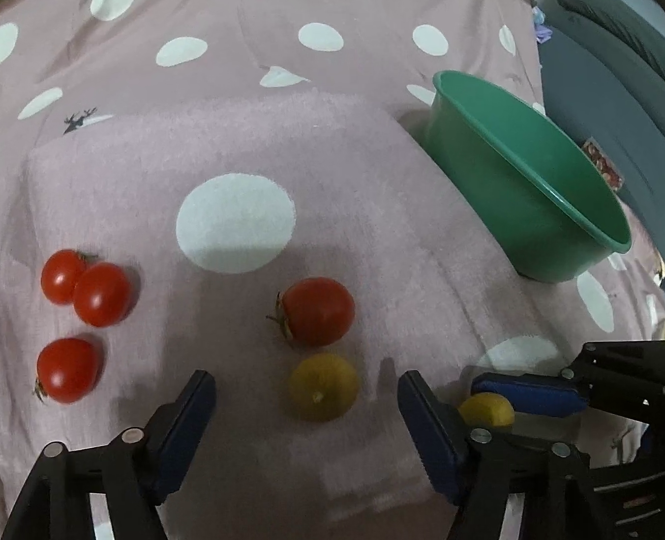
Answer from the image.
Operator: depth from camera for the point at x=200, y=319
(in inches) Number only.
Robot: 5.0
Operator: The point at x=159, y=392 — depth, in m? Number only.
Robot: 0.104
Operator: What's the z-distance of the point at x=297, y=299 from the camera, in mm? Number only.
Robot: 119
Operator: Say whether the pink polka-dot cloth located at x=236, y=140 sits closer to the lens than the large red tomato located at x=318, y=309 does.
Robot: nope
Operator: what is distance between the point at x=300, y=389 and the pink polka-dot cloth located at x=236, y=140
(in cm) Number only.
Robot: 16.2
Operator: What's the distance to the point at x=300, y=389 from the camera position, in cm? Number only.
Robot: 10.2
